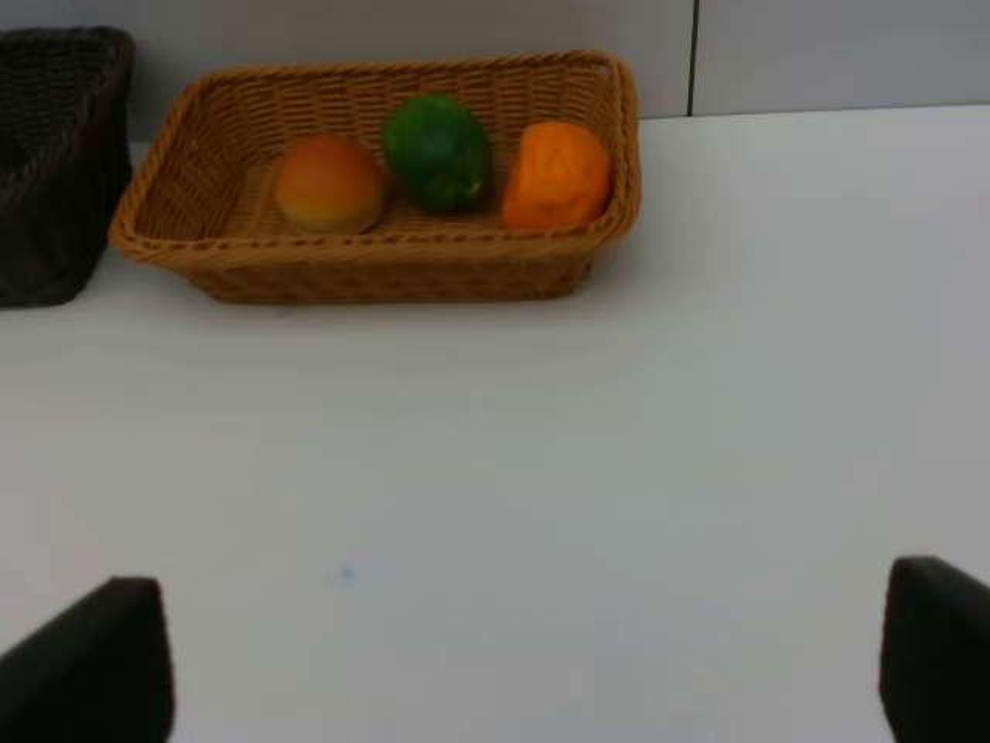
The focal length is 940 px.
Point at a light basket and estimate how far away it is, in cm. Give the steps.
Location: (389, 263)
Edges: (123, 198), (641, 170)
Apparent size = √((641 − 123)² + (198 − 170)²) = 519 px
Physical size ≈ 30.3 cm
Distance = focal length × physical size / apparent size = 940 × 30.3 / 519 = 54.9 cm
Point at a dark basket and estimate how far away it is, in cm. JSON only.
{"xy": [54, 172], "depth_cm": 54.8}
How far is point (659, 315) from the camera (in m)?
0.562
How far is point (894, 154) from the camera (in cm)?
65.0
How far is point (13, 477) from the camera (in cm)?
51.2
